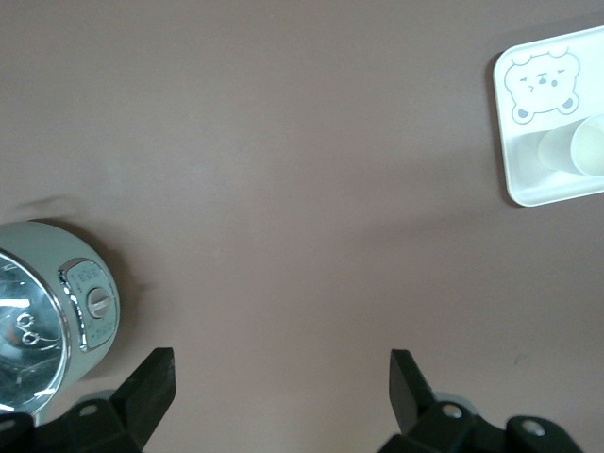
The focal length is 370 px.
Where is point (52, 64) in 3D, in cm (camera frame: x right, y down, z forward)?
(-35.5, -23.3, 50.9)

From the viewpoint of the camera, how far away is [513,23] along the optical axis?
49.3 centimetres

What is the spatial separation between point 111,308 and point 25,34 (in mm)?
397

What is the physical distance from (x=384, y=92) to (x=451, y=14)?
0.135 m

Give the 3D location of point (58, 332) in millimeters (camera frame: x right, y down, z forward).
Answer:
(-319, 132, 469)

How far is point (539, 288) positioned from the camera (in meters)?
0.552

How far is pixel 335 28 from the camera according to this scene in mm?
497

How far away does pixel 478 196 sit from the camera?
532 mm

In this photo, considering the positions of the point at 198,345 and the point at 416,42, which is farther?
the point at 198,345

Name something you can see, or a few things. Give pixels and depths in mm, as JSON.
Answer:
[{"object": "cup", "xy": [587, 148], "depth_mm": 444}, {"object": "tray", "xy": [528, 188], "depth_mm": 525}]

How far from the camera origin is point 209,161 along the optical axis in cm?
52.8

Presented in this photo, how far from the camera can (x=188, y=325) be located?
1.867ft

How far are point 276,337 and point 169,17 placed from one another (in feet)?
1.594

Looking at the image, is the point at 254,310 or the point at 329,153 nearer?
the point at 329,153

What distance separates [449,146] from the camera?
52.1cm

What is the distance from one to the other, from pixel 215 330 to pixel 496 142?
503mm

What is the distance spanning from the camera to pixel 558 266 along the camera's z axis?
1.794 ft
